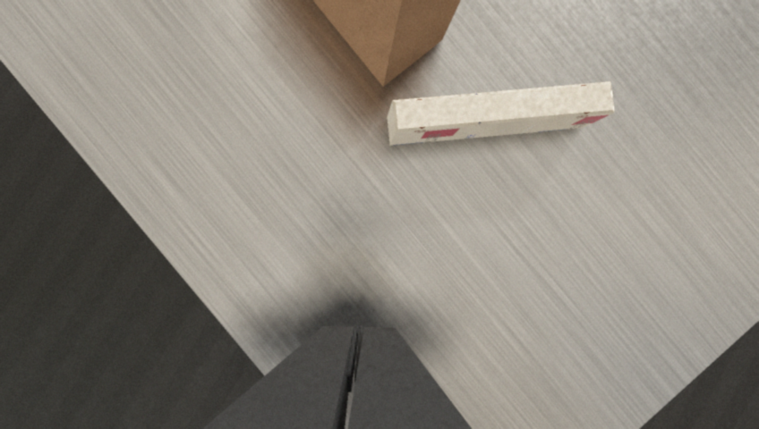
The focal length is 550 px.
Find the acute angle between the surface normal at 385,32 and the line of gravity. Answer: 90°
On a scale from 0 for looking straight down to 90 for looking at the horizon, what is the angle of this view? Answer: 4°
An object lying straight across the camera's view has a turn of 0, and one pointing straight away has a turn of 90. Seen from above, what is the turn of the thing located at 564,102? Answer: 6°
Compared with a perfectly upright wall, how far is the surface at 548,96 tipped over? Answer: 90°
